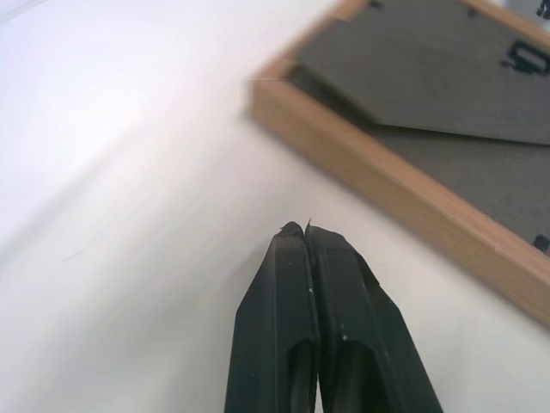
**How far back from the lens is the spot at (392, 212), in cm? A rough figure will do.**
12 centimeters

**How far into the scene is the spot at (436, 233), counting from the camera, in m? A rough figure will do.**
0.12 meters

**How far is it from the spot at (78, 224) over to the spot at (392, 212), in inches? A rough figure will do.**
4 inches

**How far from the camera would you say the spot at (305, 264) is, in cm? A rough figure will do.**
7 centimeters

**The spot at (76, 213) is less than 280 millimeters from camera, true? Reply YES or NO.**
YES

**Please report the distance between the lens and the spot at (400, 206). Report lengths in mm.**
118 millimeters

